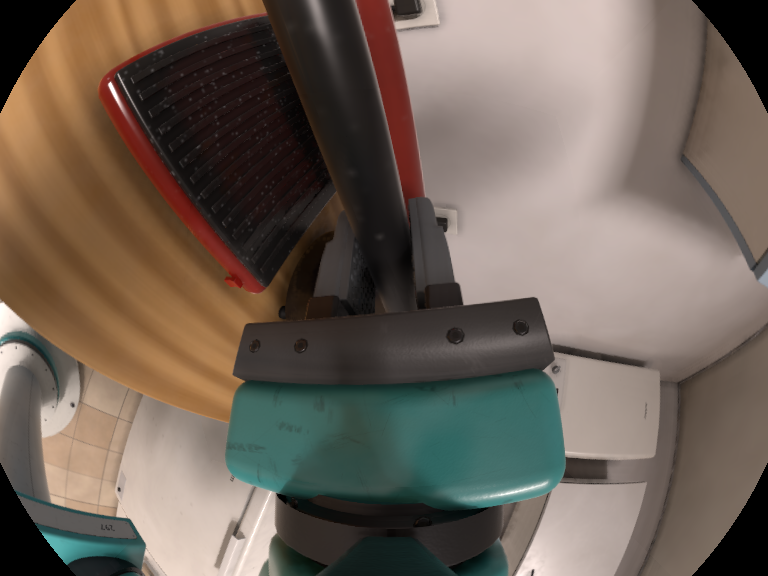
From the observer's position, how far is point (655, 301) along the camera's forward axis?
0.472 m

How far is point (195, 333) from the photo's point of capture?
23.6 centimetres

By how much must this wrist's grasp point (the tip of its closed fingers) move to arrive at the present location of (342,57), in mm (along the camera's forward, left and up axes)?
(-87, 13, 23)

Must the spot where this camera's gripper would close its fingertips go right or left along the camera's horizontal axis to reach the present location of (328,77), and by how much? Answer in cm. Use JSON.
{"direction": "left", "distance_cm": 1.6}

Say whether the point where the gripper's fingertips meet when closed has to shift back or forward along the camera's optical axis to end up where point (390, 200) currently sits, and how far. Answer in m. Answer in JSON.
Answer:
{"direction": "back", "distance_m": 0.050}

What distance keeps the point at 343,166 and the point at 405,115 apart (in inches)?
2.91

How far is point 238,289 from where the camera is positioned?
29.1cm

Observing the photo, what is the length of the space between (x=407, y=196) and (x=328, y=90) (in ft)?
0.349

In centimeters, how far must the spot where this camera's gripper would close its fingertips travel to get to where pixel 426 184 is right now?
48.8

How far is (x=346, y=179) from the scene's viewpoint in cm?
6.9

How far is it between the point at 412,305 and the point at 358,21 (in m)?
0.120

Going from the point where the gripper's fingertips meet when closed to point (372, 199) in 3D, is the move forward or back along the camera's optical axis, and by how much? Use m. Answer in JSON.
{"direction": "back", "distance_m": 0.053}

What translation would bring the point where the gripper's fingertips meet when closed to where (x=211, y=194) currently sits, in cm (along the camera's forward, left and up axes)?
(5.2, 15.8, 5.4)

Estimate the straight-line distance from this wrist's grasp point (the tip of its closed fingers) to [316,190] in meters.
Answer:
0.232

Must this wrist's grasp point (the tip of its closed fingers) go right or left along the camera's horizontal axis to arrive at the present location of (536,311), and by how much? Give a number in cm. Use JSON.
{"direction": "right", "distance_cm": 3.8}

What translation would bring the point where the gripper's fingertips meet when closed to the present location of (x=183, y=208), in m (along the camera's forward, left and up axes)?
(0.039, 0.180, 0.041)

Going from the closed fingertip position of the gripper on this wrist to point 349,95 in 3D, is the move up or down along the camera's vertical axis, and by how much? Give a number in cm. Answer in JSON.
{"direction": "up", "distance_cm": 1.7}

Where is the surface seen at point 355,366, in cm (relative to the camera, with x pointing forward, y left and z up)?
(6.3, 0.7, -2.0)

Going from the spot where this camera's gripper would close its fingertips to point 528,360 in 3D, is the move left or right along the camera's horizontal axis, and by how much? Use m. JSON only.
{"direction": "right", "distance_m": 0.032}

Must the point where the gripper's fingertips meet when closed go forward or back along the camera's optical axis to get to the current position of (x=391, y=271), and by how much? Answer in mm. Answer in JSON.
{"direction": "back", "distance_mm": 24}
